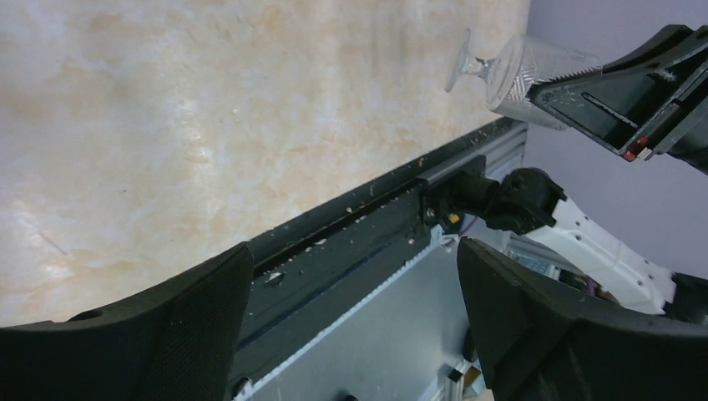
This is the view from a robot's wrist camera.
For the surface at <583, 90> and the surface at <435, 238>, whose distance to the camera is larger? Tell me briefly.
Looks like the surface at <435, 238>.
Can you tell how far the surface at <435, 175> is from the camera (inches)? Tell me briefly.
Around 21.1 inches.
Calculate the distance from the surface at <227, 312> to the surface at <435, 238>. In inches, please. Tell me briefly.
Roughly 19.7 inches.
Work out which of the surface at <533, 109> and the surface at <227, 312> is closer to the camera. Answer in a sentence.
The surface at <227, 312> is closer to the camera.
Do you think the surface at <311, 99> or the surface at <101, 164> is closer to the camera? Answer in a sentence.
The surface at <101, 164> is in front.
Distance between the surface at <435, 175> and the surface at <311, 99> please
In inches, please. Tell me briefly.
10.3 inches
